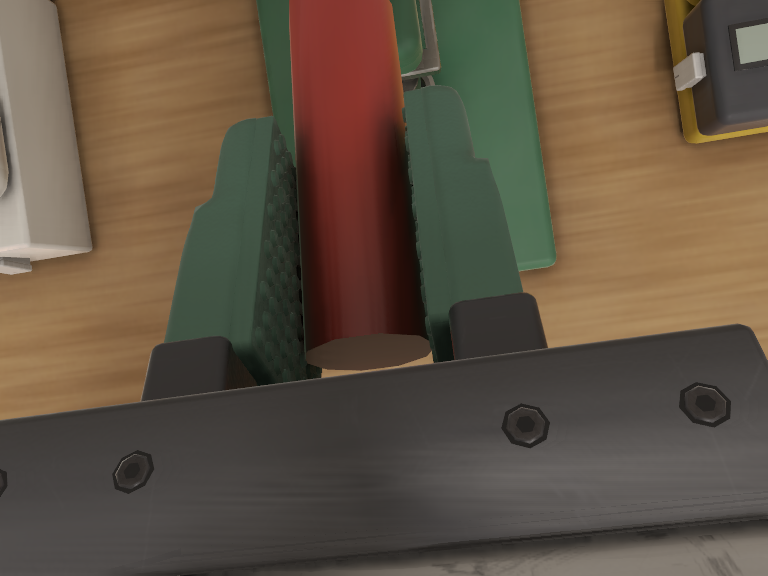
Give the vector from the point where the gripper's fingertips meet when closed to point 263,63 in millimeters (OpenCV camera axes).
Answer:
(-73, -123, 268)

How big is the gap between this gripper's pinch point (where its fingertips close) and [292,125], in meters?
0.26

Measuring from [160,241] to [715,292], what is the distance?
355mm

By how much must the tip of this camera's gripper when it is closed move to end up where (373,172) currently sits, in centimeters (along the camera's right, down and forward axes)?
(0.4, 0.3, -1.9)

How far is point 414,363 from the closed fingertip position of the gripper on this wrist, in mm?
271

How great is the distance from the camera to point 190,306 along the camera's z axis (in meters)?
0.09

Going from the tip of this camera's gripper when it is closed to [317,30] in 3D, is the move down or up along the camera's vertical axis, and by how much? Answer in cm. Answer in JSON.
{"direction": "up", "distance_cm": 2.8}

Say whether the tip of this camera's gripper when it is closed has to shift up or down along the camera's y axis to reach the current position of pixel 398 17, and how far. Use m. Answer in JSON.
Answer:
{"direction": "up", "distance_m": 0.080}

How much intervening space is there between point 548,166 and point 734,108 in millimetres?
103

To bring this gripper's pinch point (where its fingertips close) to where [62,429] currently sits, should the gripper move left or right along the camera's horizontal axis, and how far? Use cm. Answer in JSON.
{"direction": "left", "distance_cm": 3.3}

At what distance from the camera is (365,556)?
6.0 centimetres

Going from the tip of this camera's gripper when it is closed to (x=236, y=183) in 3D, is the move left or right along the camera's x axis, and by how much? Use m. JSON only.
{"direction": "left", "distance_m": 0.020}

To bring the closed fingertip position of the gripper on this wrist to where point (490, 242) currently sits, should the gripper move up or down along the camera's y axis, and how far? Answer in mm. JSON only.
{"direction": "down", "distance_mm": 17}

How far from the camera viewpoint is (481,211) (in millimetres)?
90

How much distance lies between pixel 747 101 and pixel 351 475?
33.5cm

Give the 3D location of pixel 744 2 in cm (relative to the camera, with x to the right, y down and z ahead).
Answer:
(18.5, -14.7, 31.2)

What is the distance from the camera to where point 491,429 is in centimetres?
6.3

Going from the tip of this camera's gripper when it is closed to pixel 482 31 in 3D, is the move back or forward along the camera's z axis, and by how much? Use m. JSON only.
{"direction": "forward", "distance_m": 0.232}

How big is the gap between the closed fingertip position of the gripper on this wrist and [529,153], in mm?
254

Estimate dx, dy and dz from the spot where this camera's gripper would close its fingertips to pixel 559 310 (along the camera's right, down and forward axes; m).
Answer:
(0.115, 0.038, 0.250)
